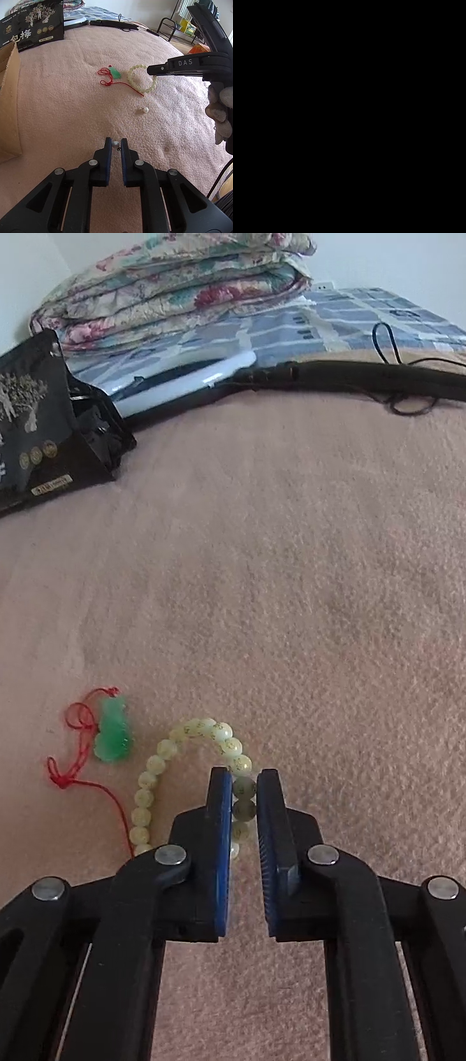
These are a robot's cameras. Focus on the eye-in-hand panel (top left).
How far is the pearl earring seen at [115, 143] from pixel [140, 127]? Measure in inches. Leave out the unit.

1.7

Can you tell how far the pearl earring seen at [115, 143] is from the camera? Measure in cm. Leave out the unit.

13.2

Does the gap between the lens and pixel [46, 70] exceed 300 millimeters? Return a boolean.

false

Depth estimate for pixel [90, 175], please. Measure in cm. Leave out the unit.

6.8

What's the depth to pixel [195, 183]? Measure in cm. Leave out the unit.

12.3

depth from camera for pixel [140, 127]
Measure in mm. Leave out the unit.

153

